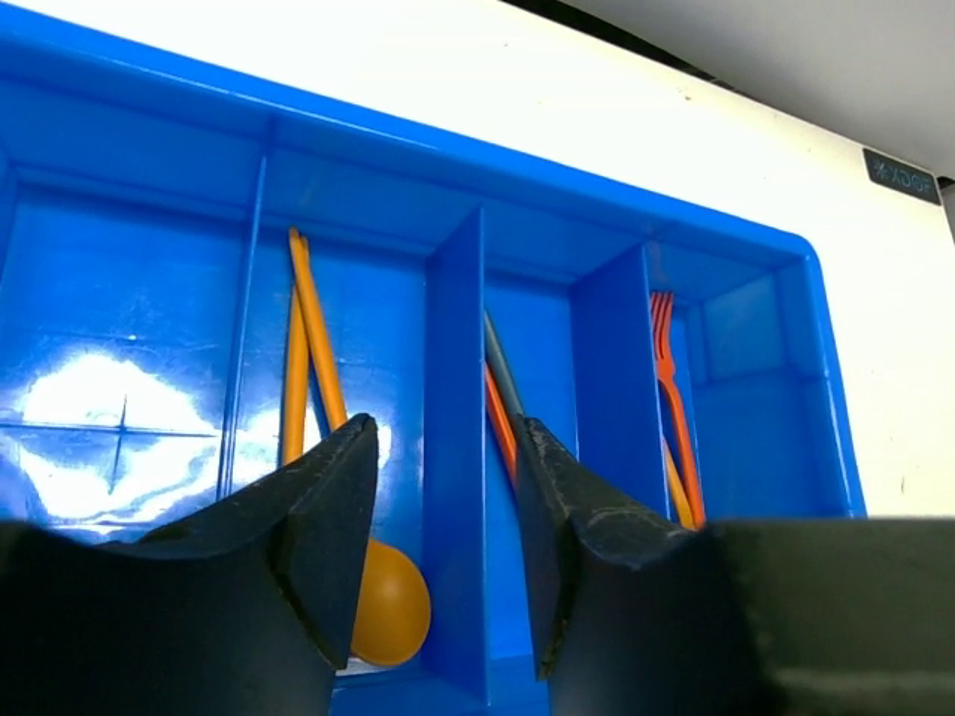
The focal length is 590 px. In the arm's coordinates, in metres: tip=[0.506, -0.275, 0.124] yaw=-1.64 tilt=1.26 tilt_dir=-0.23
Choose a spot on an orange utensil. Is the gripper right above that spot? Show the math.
Orange utensil: pixel (661, 302)
Spot straight below the gripper: (339, 479)
Gap right in the image ≈ 0.160 m
Gap up in the image ≈ 0.102 m
Image right, in the arm's axes = (cos(yaw), sin(yaw)) = (cos(-1.64), sin(-1.64)) = (-0.069, -0.998)
Image up, in the arm's axes = (-sin(yaw), cos(yaw)) = (0.998, -0.069)
Move = gap right × image right + gap up × image up = 0.160 × (-0.069, -0.998) + 0.102 × (0.998, -0.069) = (0.091, -0.167) m
Target = tip + move = (0.506, -0.275) + (0.091, -0.167) = (0.597, -0.442) m
Distance to move = √(0.091² + (-0.167)²) = 0.190 m
Lined up (within 0.02 m)? 0.190 ≥ 0.02, so no
